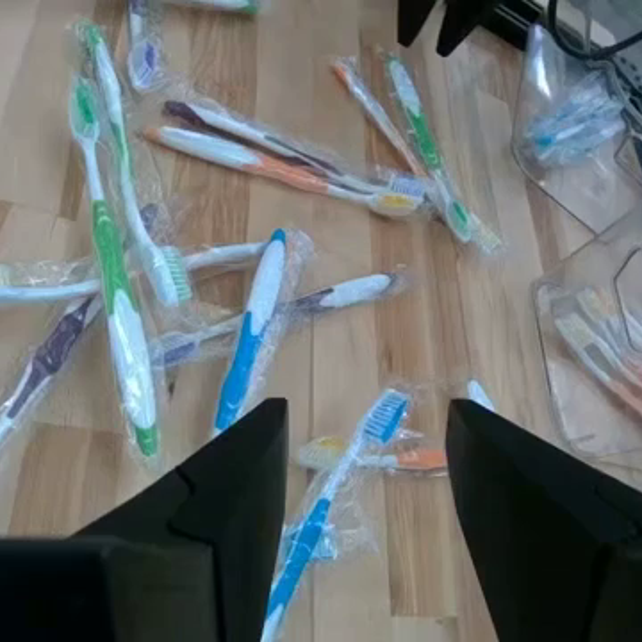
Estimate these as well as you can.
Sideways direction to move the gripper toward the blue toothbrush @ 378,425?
Right
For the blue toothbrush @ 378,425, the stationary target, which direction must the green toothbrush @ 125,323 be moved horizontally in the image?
Right
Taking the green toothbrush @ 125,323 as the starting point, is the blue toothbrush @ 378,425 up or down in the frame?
Down
